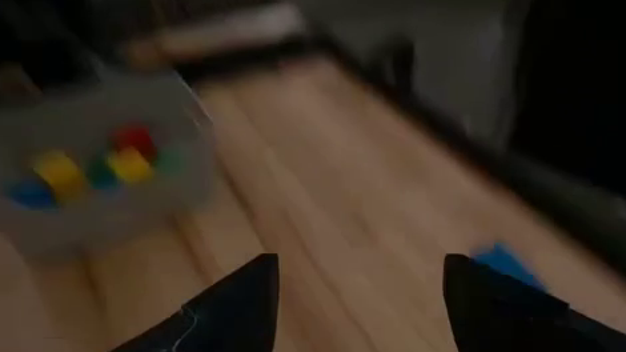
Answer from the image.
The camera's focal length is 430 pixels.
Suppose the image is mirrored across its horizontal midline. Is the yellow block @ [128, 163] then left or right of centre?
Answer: Left.
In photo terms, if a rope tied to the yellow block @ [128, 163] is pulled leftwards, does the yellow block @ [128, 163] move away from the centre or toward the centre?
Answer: Away from the centre.
